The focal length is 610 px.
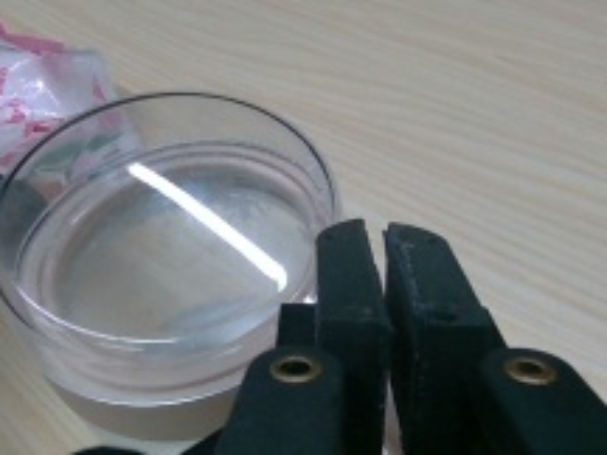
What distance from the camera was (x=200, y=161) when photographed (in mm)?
166

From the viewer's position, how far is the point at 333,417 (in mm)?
61

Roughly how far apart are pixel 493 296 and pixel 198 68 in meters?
0.226

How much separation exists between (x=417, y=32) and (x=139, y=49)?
0.175 m

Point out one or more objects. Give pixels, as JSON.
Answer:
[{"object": "cup", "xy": [164, 265]}]

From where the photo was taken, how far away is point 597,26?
0.363 m

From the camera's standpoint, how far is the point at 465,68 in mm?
345

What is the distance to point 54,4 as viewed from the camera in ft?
1.467

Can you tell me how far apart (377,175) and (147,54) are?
0.184 meters

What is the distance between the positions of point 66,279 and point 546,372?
117 millimetres

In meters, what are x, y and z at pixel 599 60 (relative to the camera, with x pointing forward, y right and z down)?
(0.339, 0.167, -0.094)

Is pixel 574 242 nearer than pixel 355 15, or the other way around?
pixel 574 242

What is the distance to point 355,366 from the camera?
0.075 m

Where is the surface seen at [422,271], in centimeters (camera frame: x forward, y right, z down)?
(8.6, 1.7, 0.6)

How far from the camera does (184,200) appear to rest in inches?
6.38

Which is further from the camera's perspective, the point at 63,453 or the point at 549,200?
the point at 549,200

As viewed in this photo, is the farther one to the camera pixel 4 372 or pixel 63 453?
pixel 4 372

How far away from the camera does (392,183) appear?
0.936 ft
